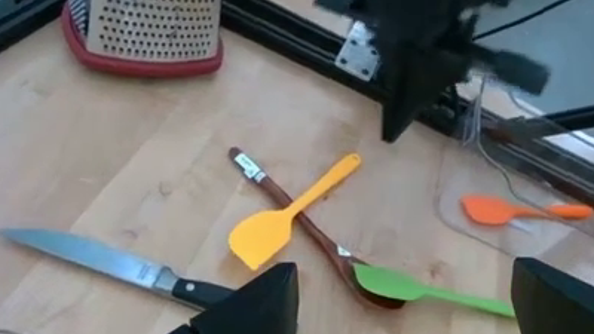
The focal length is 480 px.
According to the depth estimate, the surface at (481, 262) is 48.5 cm from the camera.
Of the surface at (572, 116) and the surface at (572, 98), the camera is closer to the surface at (572, 116).
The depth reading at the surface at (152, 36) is 49.3 cm.
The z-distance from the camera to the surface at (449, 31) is 32.5 cm.
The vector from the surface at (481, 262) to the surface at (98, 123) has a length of 39.9 cm.
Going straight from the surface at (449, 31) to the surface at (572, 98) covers 287.7 cm.
